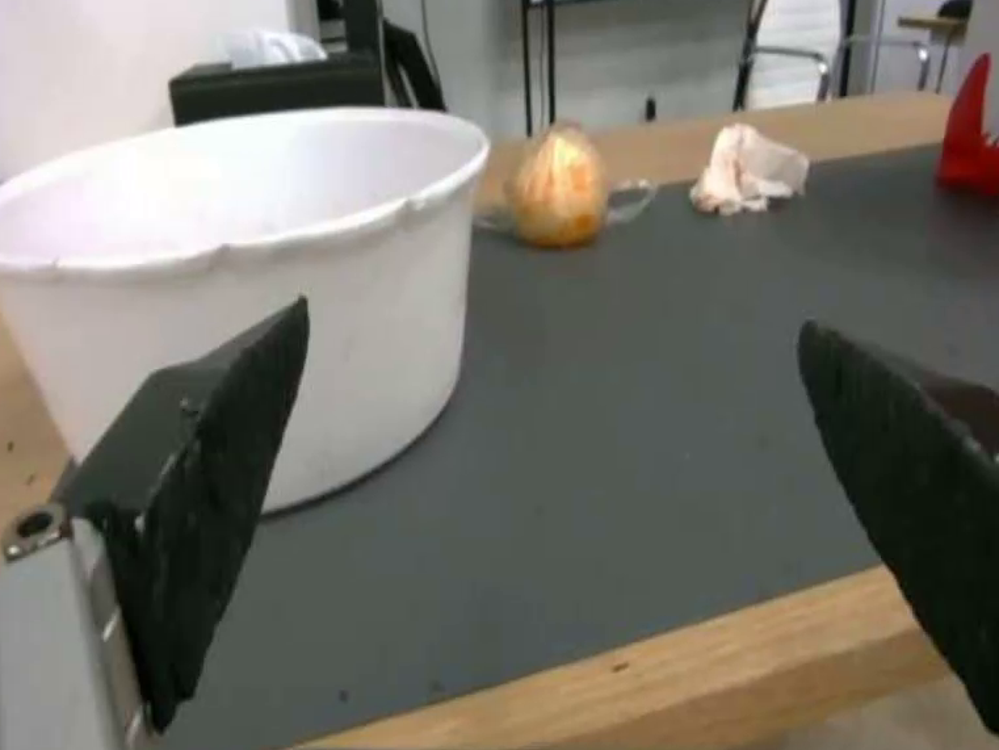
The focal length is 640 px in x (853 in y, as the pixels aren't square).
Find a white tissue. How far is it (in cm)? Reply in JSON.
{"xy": [750, 171], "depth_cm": 55.0}
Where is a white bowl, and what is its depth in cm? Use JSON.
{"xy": [215, 204], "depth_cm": 38.8}
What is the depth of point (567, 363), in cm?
34.2
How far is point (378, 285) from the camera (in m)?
0.236
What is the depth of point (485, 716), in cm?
18.9
